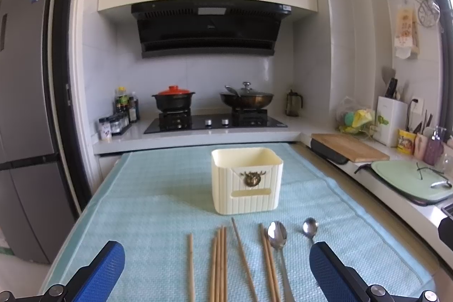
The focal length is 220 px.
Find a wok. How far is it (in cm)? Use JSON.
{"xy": [247, 99], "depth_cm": 110.5}
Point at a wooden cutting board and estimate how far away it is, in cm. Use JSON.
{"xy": [348, 148], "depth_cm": 74.1}
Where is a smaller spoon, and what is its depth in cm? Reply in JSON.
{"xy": [309, 228], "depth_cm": 44.3}
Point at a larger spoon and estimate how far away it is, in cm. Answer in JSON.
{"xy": [277, 234], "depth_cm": 42.9}
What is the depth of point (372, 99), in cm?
89.7
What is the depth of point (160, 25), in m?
1.03
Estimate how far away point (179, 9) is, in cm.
91.0
